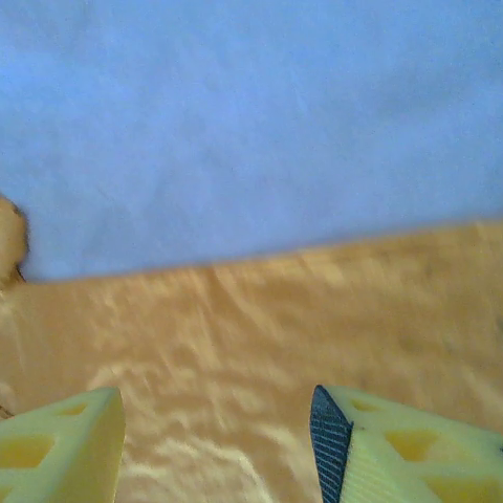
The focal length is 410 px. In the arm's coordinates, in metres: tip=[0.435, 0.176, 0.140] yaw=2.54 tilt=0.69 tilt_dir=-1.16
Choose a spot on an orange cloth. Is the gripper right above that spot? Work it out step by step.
Orange cloth: at (431, 322)
Going straight down, the gripper lands at: (368, 300)
Error right in the picture: about 0.028 m
Error up in the picture: about -0.007 m
Picture right, in the arm's axes = (cos(yaw), sin(yaw)) = (cos(2.54), sin(2.54)) = (-0.824, 0.566)
Picture up, in the arm's axes = (-sin(yaw), cos(yaw)) = (-0.566, -0.824)
Move = error right * picture right + error up * picture up = 0.028 * (-0.824, 0.566) + (-0.007) * (-0.566, -0.824) = (-0.019, 0.022) m
Target = tip + move = (0.435, 0.176) + (-0.019, 0.022) = (0.416, 0.198) m
Distance to move = sqrt((-0.019)^2 + 0.022^2) = 0.029 m
Lined up (within 0.02 m)? 0.029 >= 0.02, so no
